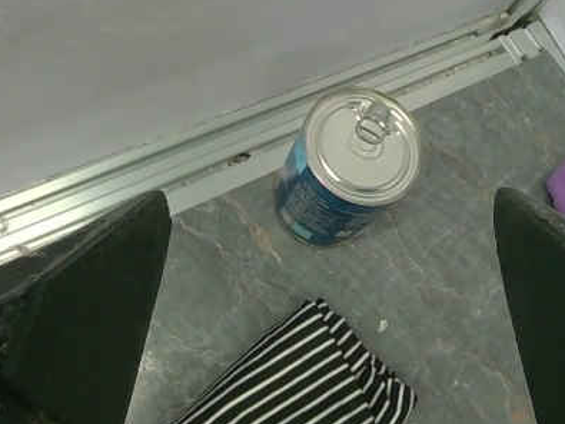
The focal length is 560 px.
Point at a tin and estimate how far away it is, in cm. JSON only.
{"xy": [352, 164], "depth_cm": 36.2}
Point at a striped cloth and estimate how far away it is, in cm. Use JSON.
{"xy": [308, 404], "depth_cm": 35.8}
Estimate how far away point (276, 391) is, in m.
0.35
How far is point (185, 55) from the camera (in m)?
0.40
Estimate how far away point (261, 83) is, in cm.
50.3
